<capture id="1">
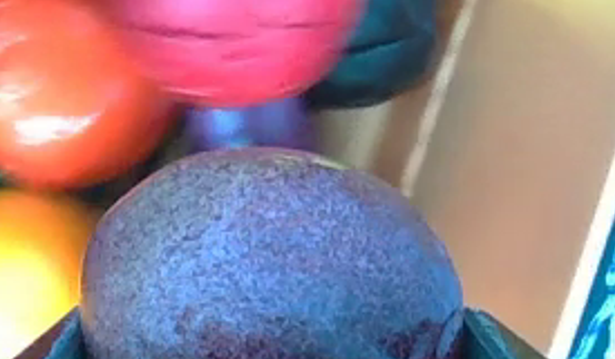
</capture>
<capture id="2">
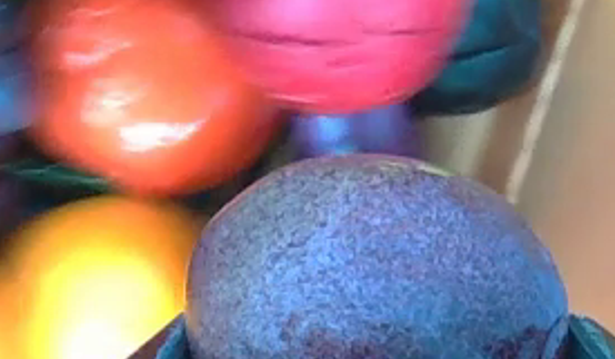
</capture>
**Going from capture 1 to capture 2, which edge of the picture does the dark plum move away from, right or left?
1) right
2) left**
2

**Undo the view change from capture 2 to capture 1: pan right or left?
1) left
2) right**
1

